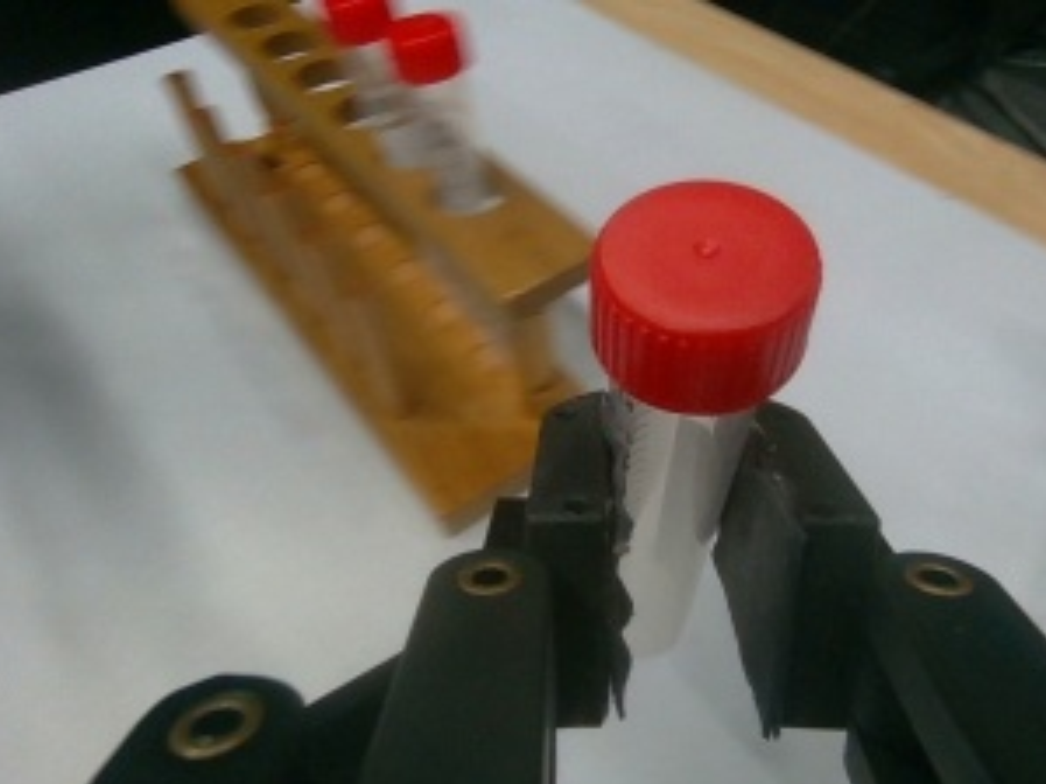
how wide would u say the red cap at column 704, row 264 is
=> roughly 19 mm
What distance is the red cap at column 704, row 264 from the camera at?
=> About 64 mm.
